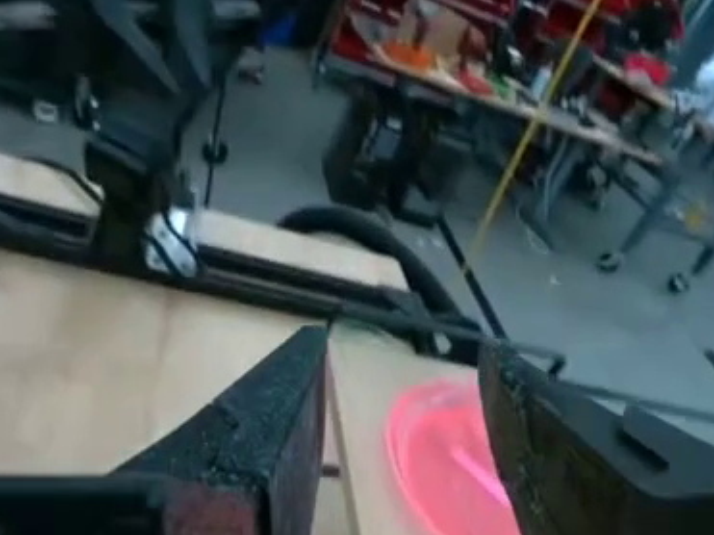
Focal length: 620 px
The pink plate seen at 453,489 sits 29.3 centimetres from the gripper's fingertips.
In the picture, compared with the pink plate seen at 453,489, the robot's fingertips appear higher.
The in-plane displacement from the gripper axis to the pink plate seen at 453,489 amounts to 6.0 centimetres to the right and 21.2 centimetres down.
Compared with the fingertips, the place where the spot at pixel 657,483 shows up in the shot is lower.
